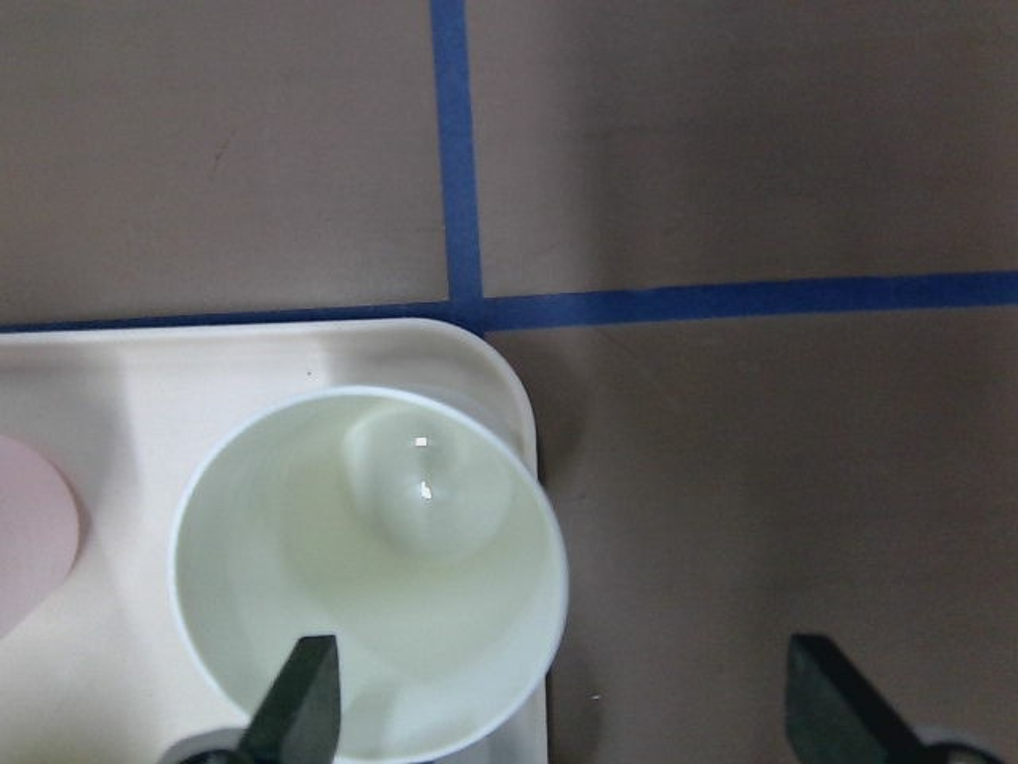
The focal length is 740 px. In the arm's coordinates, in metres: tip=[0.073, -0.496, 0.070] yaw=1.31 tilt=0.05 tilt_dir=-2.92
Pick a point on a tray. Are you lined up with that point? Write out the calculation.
Tray: at (124, 406)
Going straight down, the gripper lands at: (560, 554)
Offset right in the image ≈ -0.131 m
Offset up in the image ≈ 0.049 m
Image right, in the arm's axes = (cos(yaw), sin(yaw)) = (cos(1.31), sin(1.31)) = (0.258, 0.966)
Image up, in the arm's axes = (-sin(yaw), cos(yaw)) = (-0.966, 0.258)
Move = offset right × image right + offset up × image up = -0.131 × (0.258, 0.966) + 0.049 × (-0.966, 0.258) = (-0.081, -0.114) m
Target = tip + move = (0.073, -0.496) + (-0.081, -0.114) = (-0.008, -0.610) m
Distance to move = √((-0.081)² + (-0.114)²) = 0.140 m
Lined up (within 0.02 m)? 0.140 ≥ 0.02, so no
